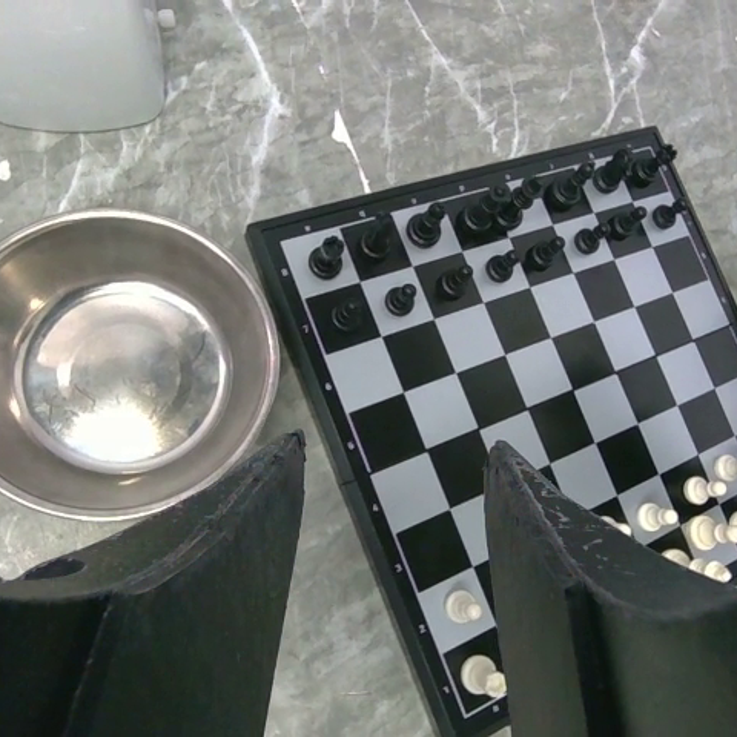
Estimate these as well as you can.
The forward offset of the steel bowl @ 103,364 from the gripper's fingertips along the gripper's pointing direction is 12.2 cm.
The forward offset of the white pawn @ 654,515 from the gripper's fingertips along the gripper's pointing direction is 9.3 cm.
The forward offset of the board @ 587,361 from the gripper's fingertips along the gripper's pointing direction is 16.8 cm.
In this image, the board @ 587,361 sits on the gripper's right.
